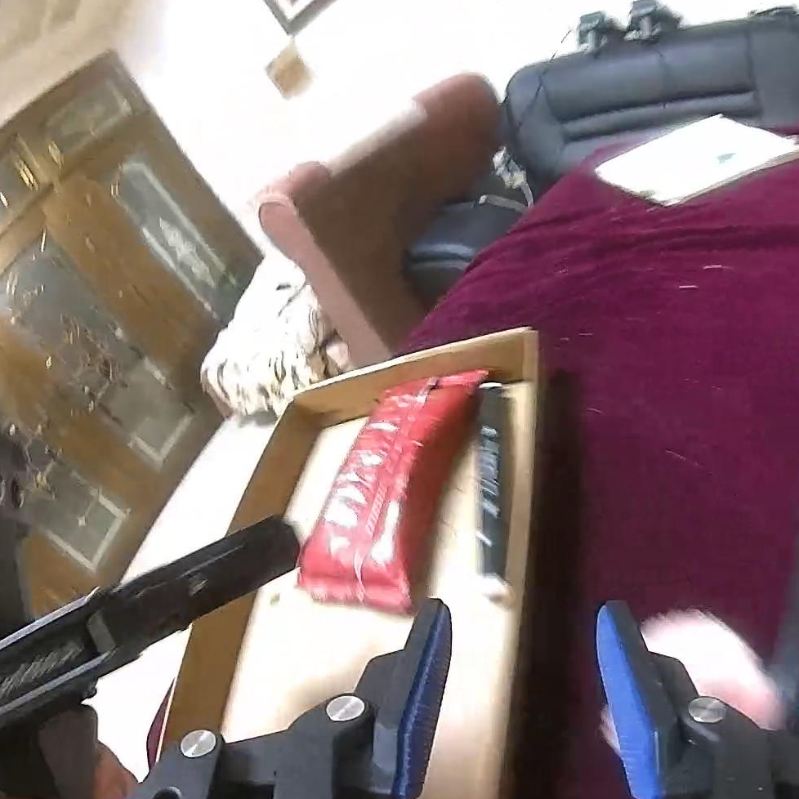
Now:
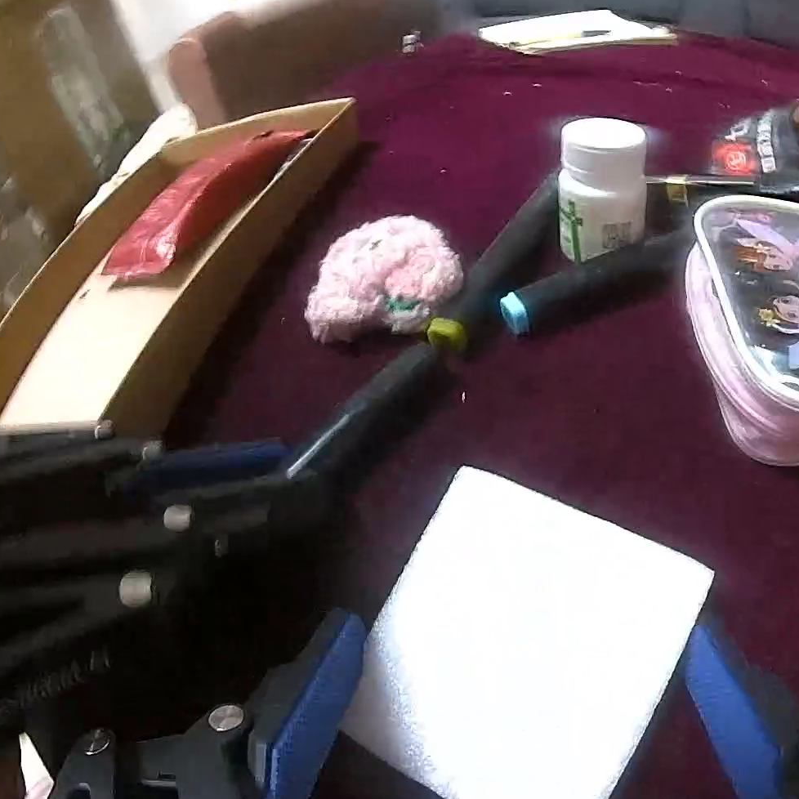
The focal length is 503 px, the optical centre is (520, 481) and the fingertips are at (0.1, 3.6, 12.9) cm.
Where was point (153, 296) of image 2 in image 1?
[388, 621]
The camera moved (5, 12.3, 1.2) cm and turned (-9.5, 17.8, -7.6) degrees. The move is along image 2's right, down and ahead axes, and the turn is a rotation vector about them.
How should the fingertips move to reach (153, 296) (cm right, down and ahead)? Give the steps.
In image 1: (388, 621)
Lens distortion: too large to triangulate
Estimated depth: about 20.9 cm
Right of the camera: about -20.4 cm
Down from the camera: about -10.3 cm
Offset = (right, down, depth) - fingertips = (-20.4, -10.3, 20.9) - (0.1, 3.6, 12.9) = (-20.5, -13.9, 8.0) cm
Between the fingers? no
